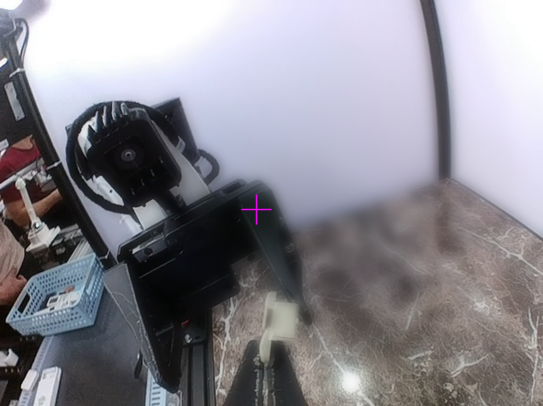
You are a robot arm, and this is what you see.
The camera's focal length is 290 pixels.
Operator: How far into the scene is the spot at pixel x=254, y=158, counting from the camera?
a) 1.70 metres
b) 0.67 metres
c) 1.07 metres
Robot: b
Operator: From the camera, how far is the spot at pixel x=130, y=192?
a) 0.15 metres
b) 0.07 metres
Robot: a
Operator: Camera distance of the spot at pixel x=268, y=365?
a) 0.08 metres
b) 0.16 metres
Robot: a
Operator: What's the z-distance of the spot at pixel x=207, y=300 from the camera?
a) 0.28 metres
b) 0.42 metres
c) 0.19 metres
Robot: c
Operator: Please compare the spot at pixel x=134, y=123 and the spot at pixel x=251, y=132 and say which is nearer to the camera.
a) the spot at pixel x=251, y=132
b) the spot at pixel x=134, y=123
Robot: b
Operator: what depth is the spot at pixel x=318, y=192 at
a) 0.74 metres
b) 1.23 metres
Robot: a
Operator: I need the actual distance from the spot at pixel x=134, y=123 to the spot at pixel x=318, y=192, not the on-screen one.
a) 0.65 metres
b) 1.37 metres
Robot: a
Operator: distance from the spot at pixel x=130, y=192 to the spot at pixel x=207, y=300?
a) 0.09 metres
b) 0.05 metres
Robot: a
